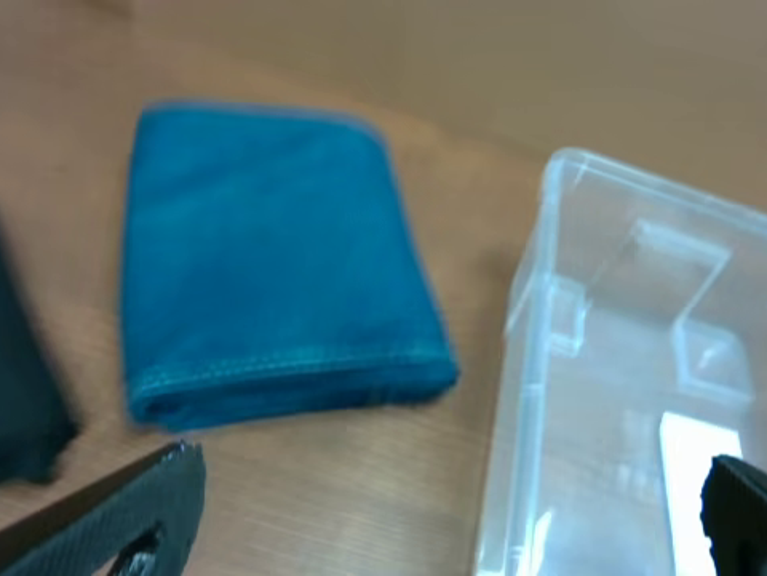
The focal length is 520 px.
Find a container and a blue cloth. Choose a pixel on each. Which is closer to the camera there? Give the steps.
Container: pixel (702, 341), depth ≈ 51.2 cm
Blue cloth: pixel (280, 314), depth ≈ 34.7 cm
Comparison: 34.7 < 51.2
Closer: blue cloth
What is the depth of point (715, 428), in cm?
45.0
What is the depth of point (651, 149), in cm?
61.4
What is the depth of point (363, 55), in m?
0.593
